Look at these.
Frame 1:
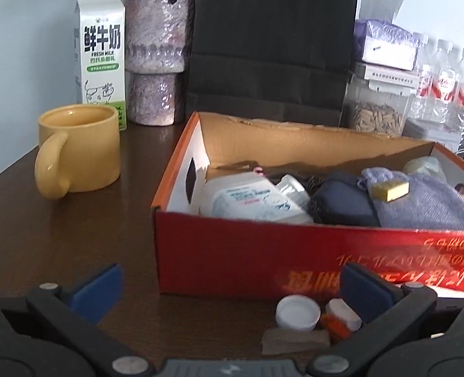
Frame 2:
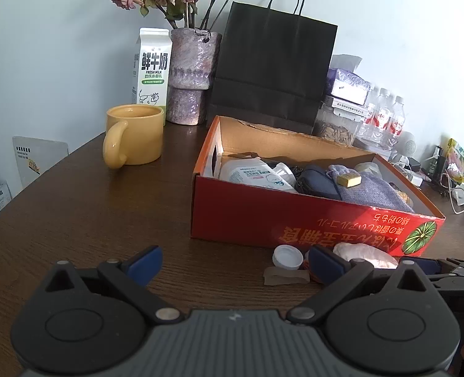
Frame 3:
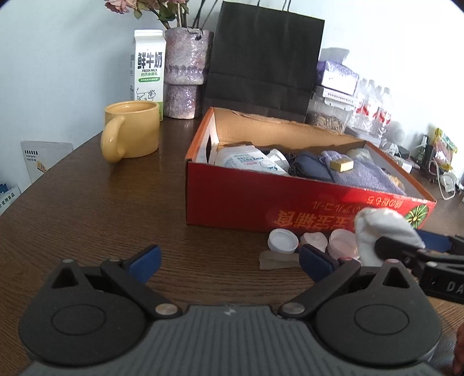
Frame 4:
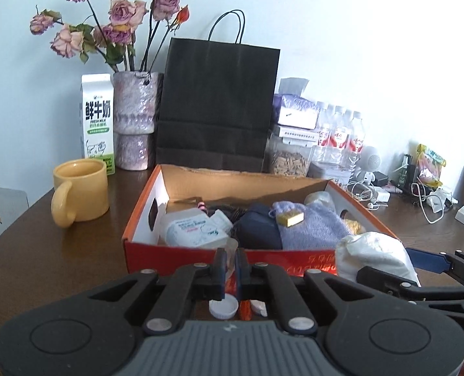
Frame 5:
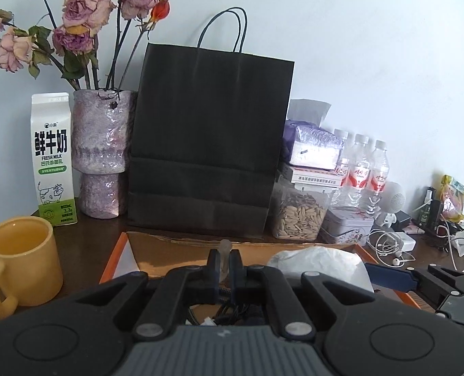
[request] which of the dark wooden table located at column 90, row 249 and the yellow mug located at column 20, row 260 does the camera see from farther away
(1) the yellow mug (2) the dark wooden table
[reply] (2)
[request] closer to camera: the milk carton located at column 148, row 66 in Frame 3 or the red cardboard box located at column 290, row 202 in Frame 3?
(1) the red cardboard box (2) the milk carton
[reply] (1)
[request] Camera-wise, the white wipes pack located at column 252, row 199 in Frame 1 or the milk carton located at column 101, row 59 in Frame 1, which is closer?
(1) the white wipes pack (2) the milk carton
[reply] (1)
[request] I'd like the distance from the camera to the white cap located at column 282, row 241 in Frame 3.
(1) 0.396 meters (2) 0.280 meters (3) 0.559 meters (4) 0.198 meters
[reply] (4)
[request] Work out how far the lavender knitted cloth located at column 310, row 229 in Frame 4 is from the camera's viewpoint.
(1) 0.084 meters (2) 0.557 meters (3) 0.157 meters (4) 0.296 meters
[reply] (4)
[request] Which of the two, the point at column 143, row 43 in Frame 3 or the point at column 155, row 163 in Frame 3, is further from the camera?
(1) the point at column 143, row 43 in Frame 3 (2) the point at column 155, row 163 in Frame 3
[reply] (1)
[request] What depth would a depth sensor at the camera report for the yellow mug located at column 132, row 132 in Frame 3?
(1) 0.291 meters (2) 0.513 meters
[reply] (1)
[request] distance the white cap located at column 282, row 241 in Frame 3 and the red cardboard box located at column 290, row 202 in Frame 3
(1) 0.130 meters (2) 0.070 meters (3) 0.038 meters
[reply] (3)
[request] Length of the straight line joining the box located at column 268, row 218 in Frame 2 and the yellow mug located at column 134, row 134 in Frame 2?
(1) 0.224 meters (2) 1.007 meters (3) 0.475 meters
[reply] (1)
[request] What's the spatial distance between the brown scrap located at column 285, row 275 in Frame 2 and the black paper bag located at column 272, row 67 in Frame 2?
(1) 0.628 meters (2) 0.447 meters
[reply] (2)
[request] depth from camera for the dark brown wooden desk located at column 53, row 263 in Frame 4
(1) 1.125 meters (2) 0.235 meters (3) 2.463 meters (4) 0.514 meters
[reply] (2)
